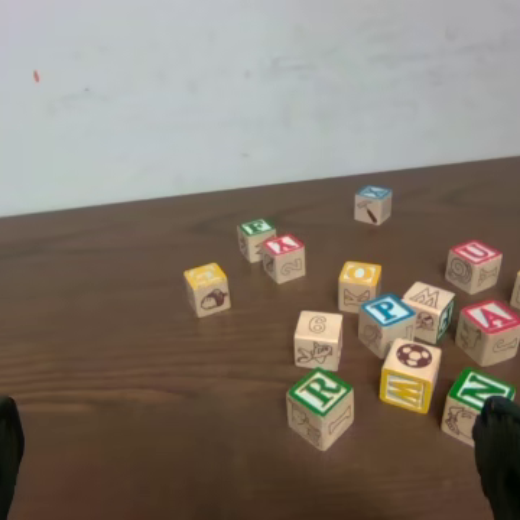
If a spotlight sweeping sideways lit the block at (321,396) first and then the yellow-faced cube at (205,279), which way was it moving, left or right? Left
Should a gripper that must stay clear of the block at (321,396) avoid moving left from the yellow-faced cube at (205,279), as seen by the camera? No
